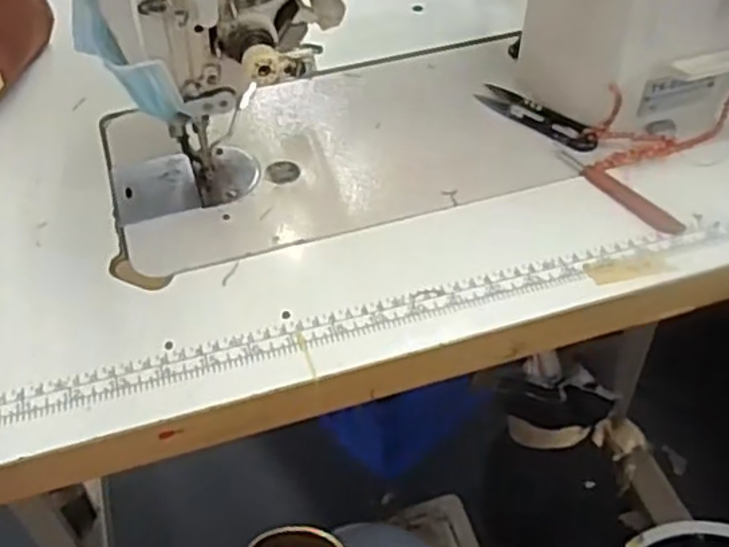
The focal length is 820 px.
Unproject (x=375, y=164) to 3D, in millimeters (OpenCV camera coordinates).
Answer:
(8, -78, 589)

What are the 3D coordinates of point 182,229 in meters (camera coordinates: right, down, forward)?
(-0.120, -0.029, 0.542)

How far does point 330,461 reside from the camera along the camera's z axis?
1.123 m

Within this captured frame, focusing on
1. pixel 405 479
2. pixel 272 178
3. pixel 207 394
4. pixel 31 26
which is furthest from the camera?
pixel 405 479

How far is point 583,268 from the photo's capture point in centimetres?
51.1

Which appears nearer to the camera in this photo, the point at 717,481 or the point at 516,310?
the point at 516,310

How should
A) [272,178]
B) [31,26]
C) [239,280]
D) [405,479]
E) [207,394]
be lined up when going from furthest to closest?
[405,479]
[31,26]
[272,178]
[239,280]
[207,394]

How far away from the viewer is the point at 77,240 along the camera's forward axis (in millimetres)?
534

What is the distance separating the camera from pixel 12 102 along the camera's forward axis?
63.4 cm

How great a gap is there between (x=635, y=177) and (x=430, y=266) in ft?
0.539

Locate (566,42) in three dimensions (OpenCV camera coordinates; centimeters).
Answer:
(14.2, -16.3, 58.0)

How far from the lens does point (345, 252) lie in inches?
20.58

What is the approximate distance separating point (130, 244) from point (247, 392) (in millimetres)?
145

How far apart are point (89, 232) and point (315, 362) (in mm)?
188

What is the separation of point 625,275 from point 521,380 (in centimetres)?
15.9

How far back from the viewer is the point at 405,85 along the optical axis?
2.108 ft

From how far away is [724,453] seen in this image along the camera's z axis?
118.0 centimetres

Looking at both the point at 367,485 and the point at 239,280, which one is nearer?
the point at 239,280

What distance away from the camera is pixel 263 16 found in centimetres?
45.8

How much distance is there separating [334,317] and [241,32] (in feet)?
0.558

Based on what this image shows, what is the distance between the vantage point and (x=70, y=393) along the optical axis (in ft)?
1.483

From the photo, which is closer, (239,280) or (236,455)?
(239,280)

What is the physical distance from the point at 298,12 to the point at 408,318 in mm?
194
